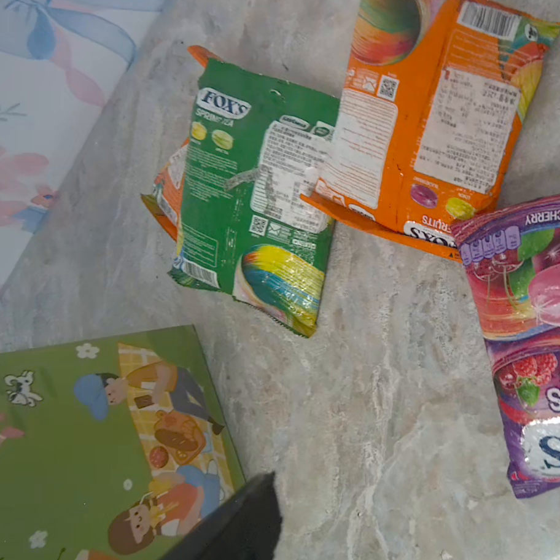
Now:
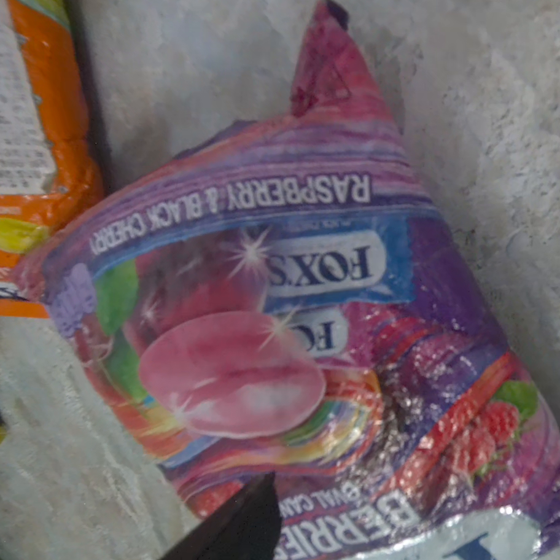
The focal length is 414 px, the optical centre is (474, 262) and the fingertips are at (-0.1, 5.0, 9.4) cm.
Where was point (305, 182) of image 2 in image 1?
out of view
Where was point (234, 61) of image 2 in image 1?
out of view
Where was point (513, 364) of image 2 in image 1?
out of view
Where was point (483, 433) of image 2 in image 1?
out of view
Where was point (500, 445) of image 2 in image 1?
out of view
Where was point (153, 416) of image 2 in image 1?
[519, 307]
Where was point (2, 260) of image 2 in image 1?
[446, 218]
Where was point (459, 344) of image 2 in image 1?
out of view
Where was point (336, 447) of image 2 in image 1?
out of view
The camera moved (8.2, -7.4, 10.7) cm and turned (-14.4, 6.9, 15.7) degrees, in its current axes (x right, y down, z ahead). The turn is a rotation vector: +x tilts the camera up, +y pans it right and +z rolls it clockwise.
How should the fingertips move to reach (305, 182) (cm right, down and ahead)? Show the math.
In image 1: out of view, so can't triangulate
Depth by eye ≈ 8.2 cm
Right of the camera = (x - centre x) × depth / focal length = (305 - 474) × 8.2 / 414 = -3.3 cm
Down from the camera = (y - centre y) × depth / focal length = (182 - 262) × 8.2 / 414 = -1.6 cm
From the fingertips = (right, down, depth) - fingertips = (-3.3, -1.6, 8.2) - (-0.1, 5.0, 9.4) = (-3.2, -6.6, -1.2) cm
If I closed now, would that point be between the fingertips? no
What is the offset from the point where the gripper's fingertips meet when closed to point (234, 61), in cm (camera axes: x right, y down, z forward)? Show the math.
In image 1: out of view, so can't triangulate
Depth by eye ≈ 11.0 cm
Right of the camera ≈ -6.4 cm
Down from the camera ≈ -5.0 cm
From the fingertips = (right, down, depth) - fingertips = (-6.4, -5.0, 11.0) - (-0.1, 5.0, 9.4) = (-6.3, -10.0, 1.6) cm
If I closed now, would that point be between the fingertips? no
